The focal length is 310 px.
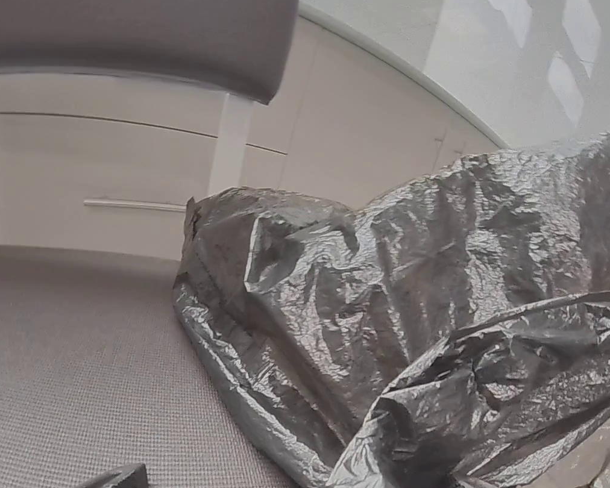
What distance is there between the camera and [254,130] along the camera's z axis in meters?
0.491

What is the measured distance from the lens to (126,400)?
111mm

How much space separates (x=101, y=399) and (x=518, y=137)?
1240 millimetres

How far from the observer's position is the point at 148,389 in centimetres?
12.2

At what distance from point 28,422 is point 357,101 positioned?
0.608 meters

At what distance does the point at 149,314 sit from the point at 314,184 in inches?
17.30

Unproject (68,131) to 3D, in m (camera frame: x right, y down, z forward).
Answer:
(-0.307, -0.168, 0.355)

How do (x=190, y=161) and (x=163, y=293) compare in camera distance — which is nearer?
(x=163, y=293)

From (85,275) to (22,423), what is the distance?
0.493 ft

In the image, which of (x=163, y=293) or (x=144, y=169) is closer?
(x=163, y=293)

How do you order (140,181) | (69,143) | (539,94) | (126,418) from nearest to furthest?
1. (126,418)
2. (69,143)
3. (140,181)
4. (539,94)

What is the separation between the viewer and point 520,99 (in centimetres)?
93.4

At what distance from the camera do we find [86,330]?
0.485 ft

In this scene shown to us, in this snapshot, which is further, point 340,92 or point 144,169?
point 340,92

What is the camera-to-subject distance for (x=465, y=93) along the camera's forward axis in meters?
1.127

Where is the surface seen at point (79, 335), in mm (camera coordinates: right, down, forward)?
(-124, 44, 142)

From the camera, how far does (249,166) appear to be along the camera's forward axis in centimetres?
51.0

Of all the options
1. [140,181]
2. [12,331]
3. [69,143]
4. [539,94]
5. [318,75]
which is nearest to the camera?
[12,331]

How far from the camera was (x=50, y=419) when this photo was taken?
8.6 cm

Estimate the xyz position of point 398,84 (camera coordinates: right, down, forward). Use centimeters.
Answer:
(17.8, -31.2, 58.3)

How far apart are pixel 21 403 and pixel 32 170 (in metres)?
0.394

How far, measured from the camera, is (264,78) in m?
0.272
